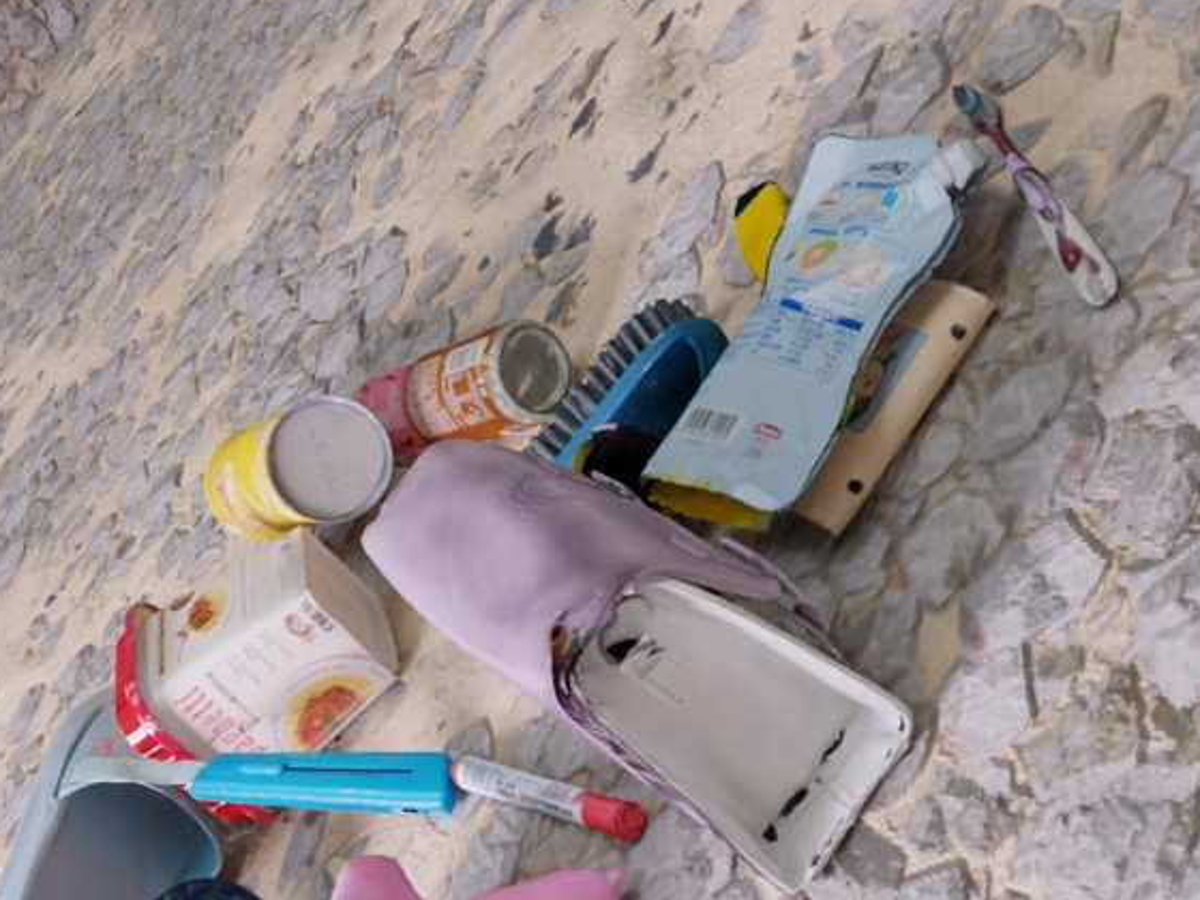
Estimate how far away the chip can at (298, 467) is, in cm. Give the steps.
Edges: (204, 470), (394, 468)
Physical size parallel to the image plane ≈ 11.0 cm
Apparent size = √((394 - 204)² + (470 - 468)²) = 190 px
Focal length ≈ 1970 px
Depth = focal length × physical size / apparent size = 1970 × 11.0 / 190 = 114.1 cm
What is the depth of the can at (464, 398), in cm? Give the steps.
Edges: (387, 429), (570, 355)
Physical size parallel to the image plane ≈ 10.9 cm
Apparent size = √((570 - 387)² + (429 - 355)²) = 197 px
Depth = focal length × physical size / apparent size = 1970 × 10.9 / 197 = 109.0 cm
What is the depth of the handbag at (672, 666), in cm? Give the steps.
Edges: (414, 457), (870, 798)
Physical size parallel to the image plane ≈ 21.9 cm
Apparent size = √((870 - 414)² + (798 - 457)²) = 569 px
Depth = focal length × physical size / apparent size = 1970 × 21.9 / 569 = 75.8 cm
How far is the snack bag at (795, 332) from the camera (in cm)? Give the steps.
Edges: (947, 142), (744, 527)
Physical size parallel to the image plane ≈ 18.3 cm
Apparent size = √((947 - 744)² + (527 - 142)²) = 435 px
Depth = focal length × physical size / apparent size = 1970 × 18.3 / 435 = 82.9 cm
